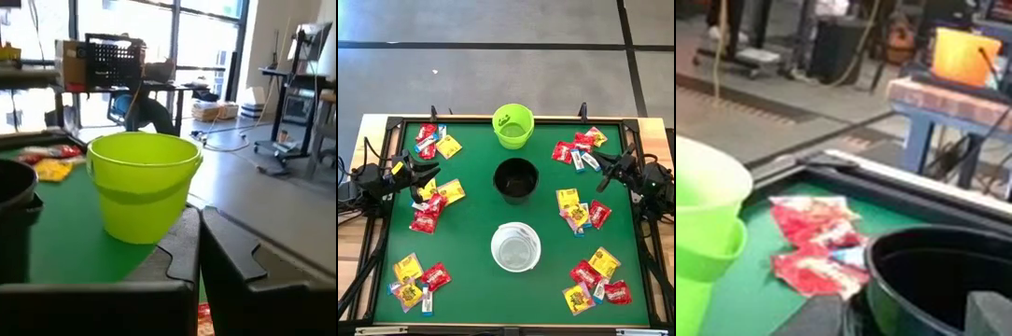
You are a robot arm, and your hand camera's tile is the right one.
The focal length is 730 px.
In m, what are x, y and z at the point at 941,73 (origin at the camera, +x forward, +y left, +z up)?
(1.844, -0.246, 0.238)

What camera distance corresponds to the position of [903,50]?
5.109 meters

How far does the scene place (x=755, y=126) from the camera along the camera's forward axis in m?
4.069

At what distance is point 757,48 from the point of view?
203.09 inches

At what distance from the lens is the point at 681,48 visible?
16.730 feet

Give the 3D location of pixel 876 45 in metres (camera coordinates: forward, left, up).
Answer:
(5.162, -0.230, 0.853)

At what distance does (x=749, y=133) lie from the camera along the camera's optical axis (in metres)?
3.888

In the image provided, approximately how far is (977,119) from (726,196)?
1.305 meters

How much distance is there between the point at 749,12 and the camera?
16.840 ft

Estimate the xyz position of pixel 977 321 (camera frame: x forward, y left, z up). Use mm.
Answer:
(99, -18, -21)

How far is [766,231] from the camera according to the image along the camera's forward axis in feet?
2.110

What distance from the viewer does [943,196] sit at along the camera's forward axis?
0.830 m

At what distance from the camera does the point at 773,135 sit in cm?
393.2
